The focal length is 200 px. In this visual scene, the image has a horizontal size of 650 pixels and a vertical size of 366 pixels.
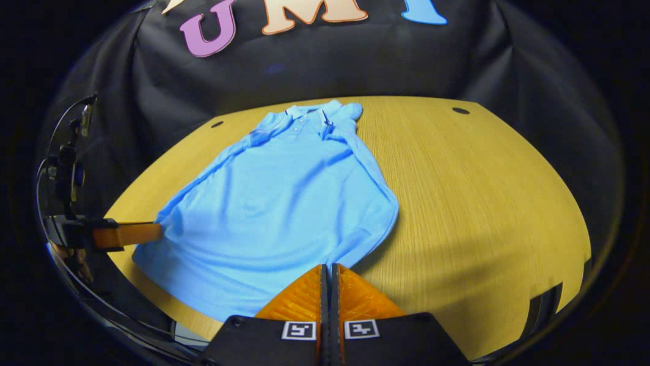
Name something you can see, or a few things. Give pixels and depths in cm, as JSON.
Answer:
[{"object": "light blue polo shirt", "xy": [281, 204], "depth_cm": 26.2}, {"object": "wooden table", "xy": [487, 192], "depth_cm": 21.0}]

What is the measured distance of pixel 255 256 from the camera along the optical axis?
0.201m

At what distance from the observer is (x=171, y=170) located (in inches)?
16.44

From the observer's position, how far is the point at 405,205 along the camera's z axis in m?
0.226

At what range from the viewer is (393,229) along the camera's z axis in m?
0.203

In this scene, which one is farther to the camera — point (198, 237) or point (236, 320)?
point (198, 237)

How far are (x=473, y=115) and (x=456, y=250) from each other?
50.4cm

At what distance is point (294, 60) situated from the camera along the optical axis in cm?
53.7

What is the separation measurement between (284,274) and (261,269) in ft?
0.092

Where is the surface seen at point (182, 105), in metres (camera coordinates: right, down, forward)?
(-0.608, -0.377, 0.603)

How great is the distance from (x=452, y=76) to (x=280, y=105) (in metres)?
0.656

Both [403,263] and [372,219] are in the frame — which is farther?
[372,219]

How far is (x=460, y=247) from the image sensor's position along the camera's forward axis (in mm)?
164

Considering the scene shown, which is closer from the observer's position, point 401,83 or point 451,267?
point 451,267

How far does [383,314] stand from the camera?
0.074 meters

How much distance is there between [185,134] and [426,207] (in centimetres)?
98.8

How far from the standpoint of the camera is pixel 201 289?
0.164m

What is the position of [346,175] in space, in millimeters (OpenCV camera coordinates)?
(33, -13, 293)
